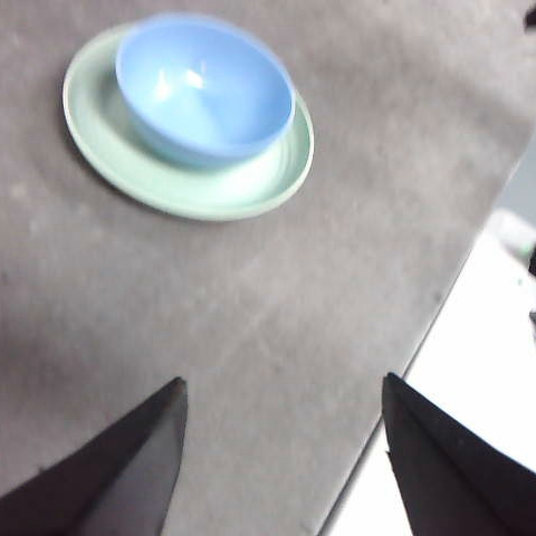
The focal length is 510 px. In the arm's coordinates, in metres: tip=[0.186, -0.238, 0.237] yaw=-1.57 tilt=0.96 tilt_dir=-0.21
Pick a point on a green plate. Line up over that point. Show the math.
Green plate: at (245, 190)
Spot straight below the gripper: (183, 510)
Error right in the picture ≈ 0.023 m
Error up in the picture ≈ 0.238 m
Picture right, in the arm's axes = (cos(yaw), sin(yaw)) = (cos(-1.57), sin(-1.57)) = (0.001, -1.000)
Picture up, in the arm's axes = (-sin(yaw), cos(yaw)) = (1.000, 0.001)
Move = error right · picture right + error up · picture up = 0.023 · (0.001, -1.000) + 0.238 · (1.000, 0.001) = (0.238, -0.023) m
New position = tip + move = (0.186, -0.238) + (0.238, -0.023) = (0.424, -0.261) m
Length of the move = √(0.238² + (-0.023)²) = 0.239 m
Already lined up (within 0.02 m)? 0.239 ≥ 0.02, so no
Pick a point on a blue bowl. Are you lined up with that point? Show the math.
Blue bowl: at (209, 95)
Spot straight below the gripper: (183, 510)
Error right in the picture ≈ -0.016 m, after correcting for the viewing angle (in raw pixels, the point is right of the landing spot)
Error up in the picture ≈ 0.327 m
Picture right, in the arm's axes = (cos(yaw), sin(yaw)) = (cos(-1.57), sin(-1.57)) = (0.001, -1.000)
Picture up, in the arm's axes = (-sin(yaw), cos(yaw)) = (1.000, 0.001)
Move = error right · picture right + error up · picture up = -0.016 · (0.001, -1.000) + 0.327 · (1.000, 0.001) = (0.327, 0.016) m
New position = tip + move = (0.186, -0.238) + (0.327, 0.016) = (0.513, -0.222) m
Length of the move = √(0.327² + 0.016²) = 0.327 m
Lined up (within 0.02 m)? 0.327 ≥ 0.02, so no
